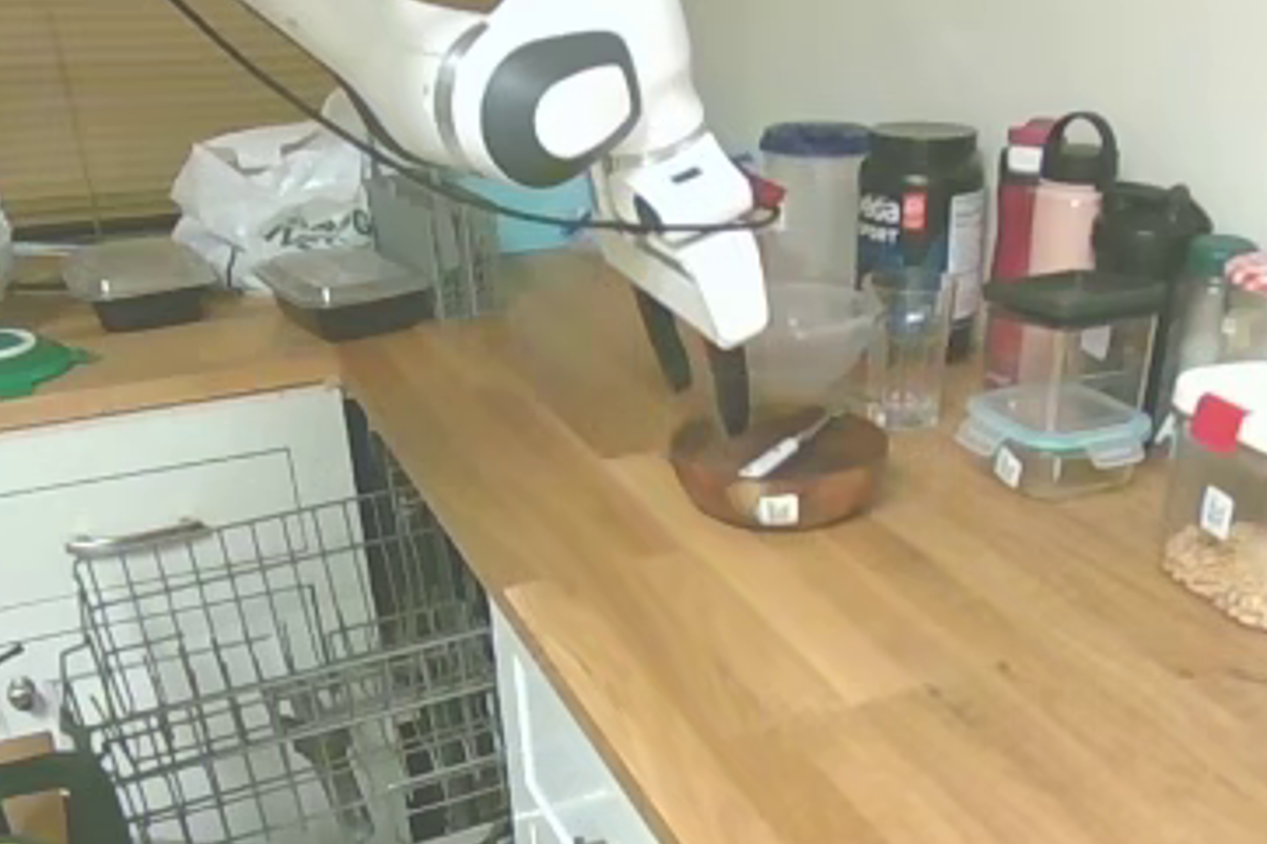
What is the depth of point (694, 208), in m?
0.861
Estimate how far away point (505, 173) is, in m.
0.809
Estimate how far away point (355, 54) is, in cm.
82.9
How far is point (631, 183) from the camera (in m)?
0.877
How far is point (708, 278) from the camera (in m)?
0.878
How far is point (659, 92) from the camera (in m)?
0.856
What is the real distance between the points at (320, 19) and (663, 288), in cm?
27.7
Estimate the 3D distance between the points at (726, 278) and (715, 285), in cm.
0.8
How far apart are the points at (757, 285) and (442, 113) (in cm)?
22.2
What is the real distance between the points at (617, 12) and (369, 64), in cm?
15.9
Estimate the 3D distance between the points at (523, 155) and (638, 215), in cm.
10.7
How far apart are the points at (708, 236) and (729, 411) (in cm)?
15.2
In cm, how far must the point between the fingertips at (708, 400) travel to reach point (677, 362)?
4.4
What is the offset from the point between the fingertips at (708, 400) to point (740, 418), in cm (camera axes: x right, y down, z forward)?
2.5, 1.9, -3.8
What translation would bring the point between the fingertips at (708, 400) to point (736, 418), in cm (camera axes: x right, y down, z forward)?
2.2, 2.0, -4.0
